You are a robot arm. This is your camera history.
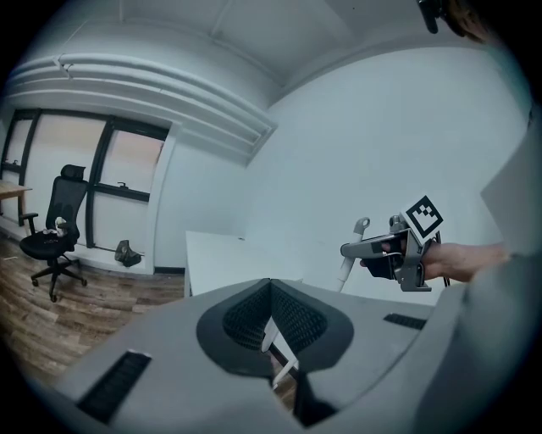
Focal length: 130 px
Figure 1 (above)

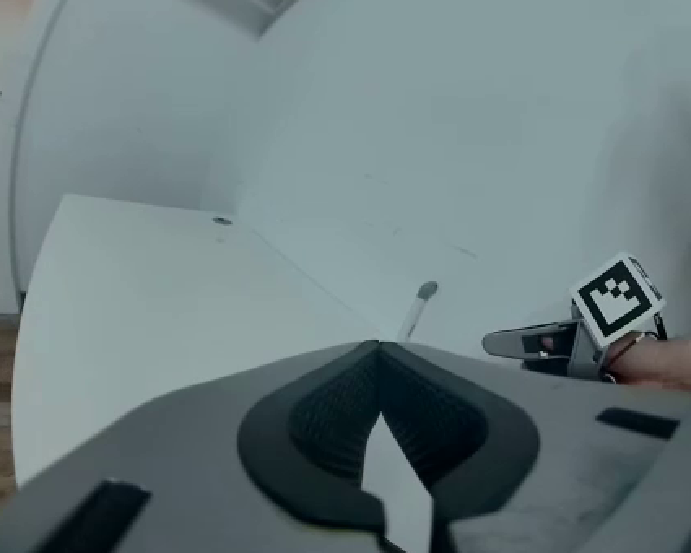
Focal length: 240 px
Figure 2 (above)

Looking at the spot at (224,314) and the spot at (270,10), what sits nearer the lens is the spot at (224,314).
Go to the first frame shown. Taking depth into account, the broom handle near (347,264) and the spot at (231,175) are 1656 millimetres apart.
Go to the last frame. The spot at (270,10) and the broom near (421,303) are 1562 millimetres apart.
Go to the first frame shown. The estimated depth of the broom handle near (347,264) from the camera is 217 millimetres.
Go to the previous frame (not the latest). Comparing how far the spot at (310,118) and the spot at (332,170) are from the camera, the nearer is the spot at (332,170).
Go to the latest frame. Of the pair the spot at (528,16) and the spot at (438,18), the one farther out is the spot at (438,18).
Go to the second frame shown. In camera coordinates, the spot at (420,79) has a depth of 438 millimetres.
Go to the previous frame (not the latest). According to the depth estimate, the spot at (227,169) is 1548 millimetres from the camera.
